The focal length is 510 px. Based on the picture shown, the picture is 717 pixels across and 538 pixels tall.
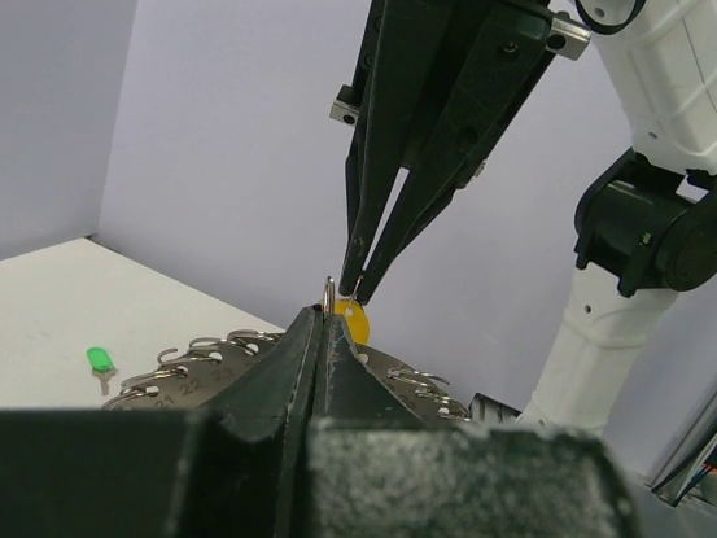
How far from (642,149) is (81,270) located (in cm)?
75.9

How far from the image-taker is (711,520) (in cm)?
74.6

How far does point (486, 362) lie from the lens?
81.6 centimetres

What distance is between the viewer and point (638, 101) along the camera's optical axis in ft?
1.141

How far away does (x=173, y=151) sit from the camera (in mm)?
848

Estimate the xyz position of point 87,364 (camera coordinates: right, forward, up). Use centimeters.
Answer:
(-32.1, 59.0, -11.4)

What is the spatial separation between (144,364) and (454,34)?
1.884 ft

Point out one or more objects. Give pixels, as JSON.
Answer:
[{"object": "keyring", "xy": [183, 370]}]

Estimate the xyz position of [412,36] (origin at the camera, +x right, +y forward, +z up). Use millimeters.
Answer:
(19, 177, 81)

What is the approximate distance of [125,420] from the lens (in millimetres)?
34

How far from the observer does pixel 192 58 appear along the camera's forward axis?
0.797 metres

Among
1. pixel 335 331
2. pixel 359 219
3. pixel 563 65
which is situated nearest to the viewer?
pixel 335 331

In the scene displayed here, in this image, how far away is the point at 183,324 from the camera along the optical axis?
29.07 inches

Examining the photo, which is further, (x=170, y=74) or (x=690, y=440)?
(x=170, y=74)

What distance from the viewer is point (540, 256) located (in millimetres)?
753

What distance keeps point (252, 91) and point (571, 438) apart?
0.828m

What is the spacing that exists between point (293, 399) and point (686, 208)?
0.381 m

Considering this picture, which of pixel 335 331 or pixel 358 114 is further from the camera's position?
pixel 358 114
